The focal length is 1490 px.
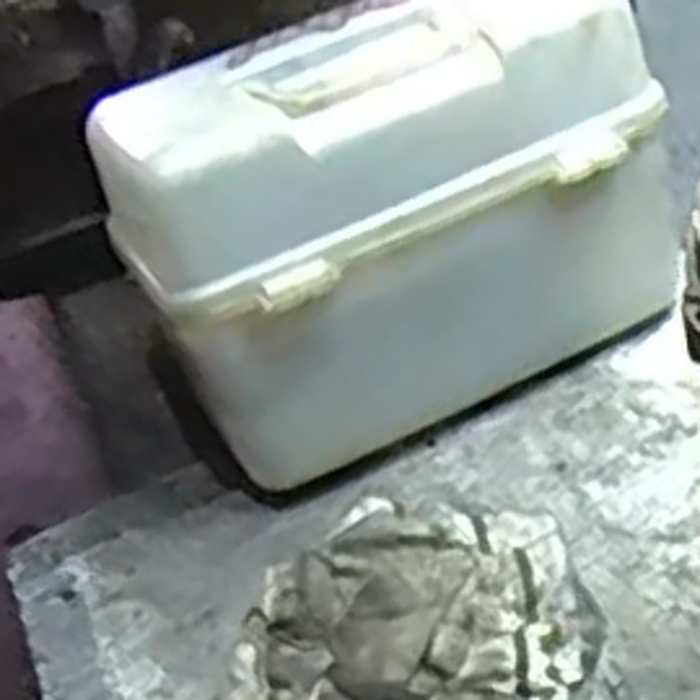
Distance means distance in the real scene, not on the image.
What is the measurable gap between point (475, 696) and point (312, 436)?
152mm

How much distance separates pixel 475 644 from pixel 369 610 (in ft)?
0.183

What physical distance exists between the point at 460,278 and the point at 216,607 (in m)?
0.201

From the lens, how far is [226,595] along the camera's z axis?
75.1 cm

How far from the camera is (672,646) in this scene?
2.243 feet

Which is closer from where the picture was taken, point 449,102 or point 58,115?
point 449,102

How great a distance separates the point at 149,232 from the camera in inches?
27.81

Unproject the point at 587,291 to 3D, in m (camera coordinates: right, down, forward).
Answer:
(0.123, -0.030, 0.764)

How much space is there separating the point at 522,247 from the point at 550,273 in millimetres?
22

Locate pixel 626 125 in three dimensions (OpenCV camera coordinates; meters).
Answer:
(0.139, -0.113, 0.738)

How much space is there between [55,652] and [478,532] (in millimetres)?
212

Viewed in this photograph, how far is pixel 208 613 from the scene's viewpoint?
748 millimetres

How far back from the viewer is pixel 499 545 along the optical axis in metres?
0.730

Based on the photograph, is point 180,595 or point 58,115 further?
point 58,115

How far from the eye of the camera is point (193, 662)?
0.730 m

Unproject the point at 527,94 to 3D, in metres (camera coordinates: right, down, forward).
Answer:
(0.087, -0.125, 0.722)

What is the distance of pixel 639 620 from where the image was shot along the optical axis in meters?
0.695

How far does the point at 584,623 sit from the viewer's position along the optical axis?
696 mm

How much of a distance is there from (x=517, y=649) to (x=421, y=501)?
0.100m

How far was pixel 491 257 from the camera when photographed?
73.6cm
